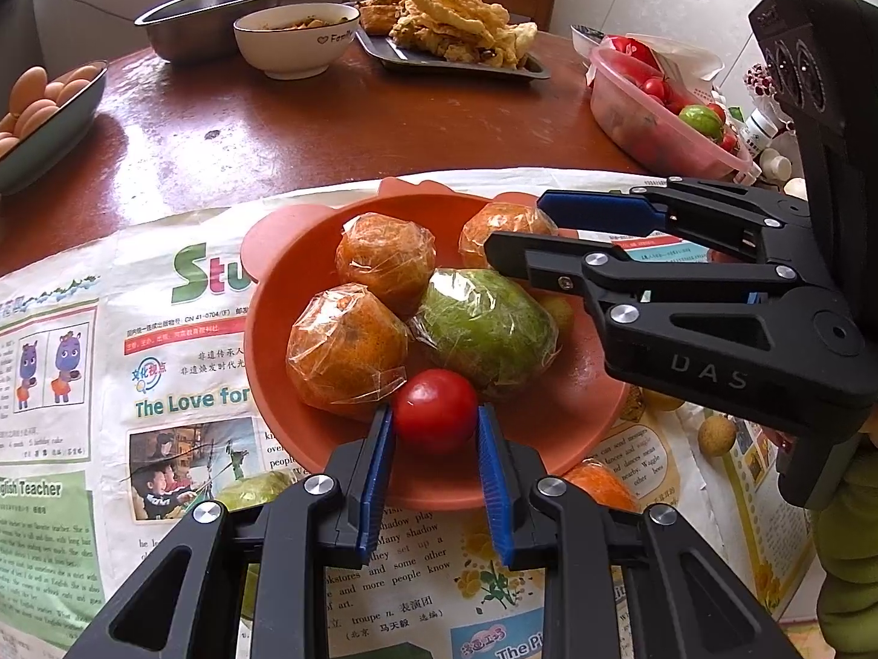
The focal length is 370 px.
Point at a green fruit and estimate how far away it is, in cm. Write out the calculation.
Position in the image: (482, 330)
Edge pixels: (425, 291), (545, 367)
Size in pixels = sqrt((545 - 425)^2 + (367 - 291)^2) = 142 px
Real size ≈ 5.0 cm
Distance = focal length * real size / size in pixels = 370 * 5.0 / 142 = 13.0 cm
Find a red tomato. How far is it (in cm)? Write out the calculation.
Position in the image: (435, 411)
Edge pixels: (435, 369), (435, 454)
Size in pixels = 454 - 369 = 85 px
Real size ≈ 2.8 cm
Distance = focal length * real size / size in pixels = 370 * 2.8 / 85 = 12.2 cm
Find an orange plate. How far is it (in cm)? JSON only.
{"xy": [562, 414], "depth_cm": 14.8}
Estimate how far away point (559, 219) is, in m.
0.160
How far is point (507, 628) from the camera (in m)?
0.107
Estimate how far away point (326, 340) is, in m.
0.113
